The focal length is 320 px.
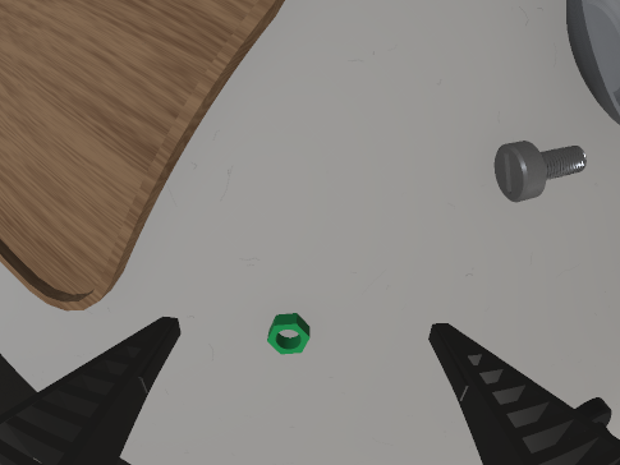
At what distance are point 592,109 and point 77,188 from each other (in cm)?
24.5

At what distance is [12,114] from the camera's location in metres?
0.098

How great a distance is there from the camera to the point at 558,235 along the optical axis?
12.3cm

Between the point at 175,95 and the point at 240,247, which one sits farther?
the point at 240,247

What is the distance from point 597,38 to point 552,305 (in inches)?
5.69

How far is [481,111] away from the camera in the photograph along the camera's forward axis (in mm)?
106

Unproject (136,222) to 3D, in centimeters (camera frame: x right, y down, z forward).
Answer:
(-6.6, -0.4, 10.8)

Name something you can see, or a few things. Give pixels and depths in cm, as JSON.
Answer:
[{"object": "bolt", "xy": [528, 167], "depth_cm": 9.1}, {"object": "tray", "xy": [82, 78], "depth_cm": 9.6}, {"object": "bowl", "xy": [607, 53], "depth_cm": 8.8}, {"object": "nut", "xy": [284, 341], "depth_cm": 13.4}]

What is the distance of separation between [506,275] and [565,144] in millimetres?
69

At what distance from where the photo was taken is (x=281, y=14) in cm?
9.5

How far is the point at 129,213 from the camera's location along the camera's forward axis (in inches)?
4.20

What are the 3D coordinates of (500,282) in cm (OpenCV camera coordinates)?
(9.1, 2.4, 13.1)

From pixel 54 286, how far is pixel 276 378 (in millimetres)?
129

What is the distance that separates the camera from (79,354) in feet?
0.479

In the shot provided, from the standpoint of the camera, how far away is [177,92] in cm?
10.1

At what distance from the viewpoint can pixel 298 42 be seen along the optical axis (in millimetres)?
99

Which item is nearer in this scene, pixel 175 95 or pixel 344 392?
pixel 175 95
